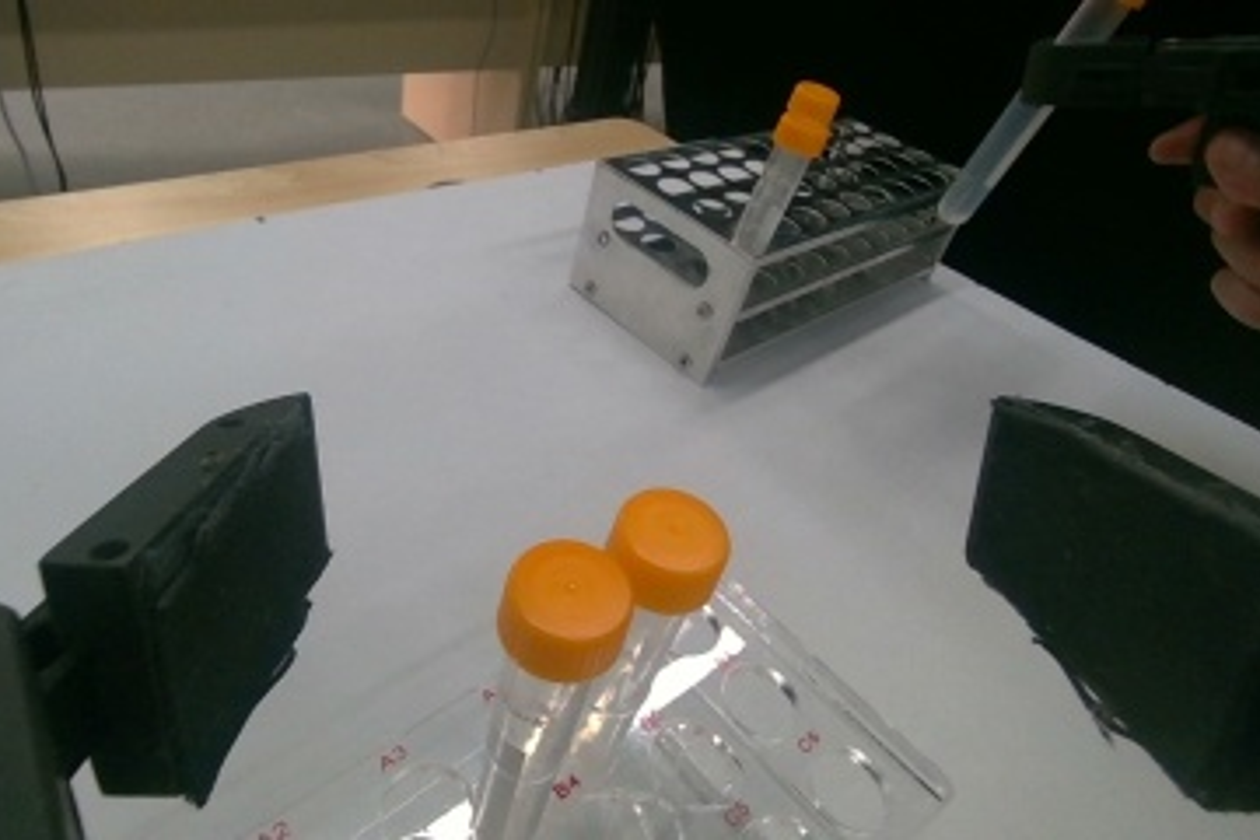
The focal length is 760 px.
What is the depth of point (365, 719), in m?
0.22
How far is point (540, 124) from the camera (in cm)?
188.1
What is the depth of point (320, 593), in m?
0.25
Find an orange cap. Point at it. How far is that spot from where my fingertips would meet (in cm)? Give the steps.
Where the fingertips would meet: pixel (633, 433), depth ≈ 11.2 cm
Orange cap: pixel (565, 614), depth ≈ 11.6 cm
Ahead = object depth − fingertip depth = 11.6 − 11.2 = 0.4 cm
Right of the fingertips ≈ -1.0 cm
Down from the fingertips ≈ 2.8 cm
Straight-line distance = √(ahead² + right² + down²) = √(0.4² + (-1.0)² + 2.8²) = 3.0 cm
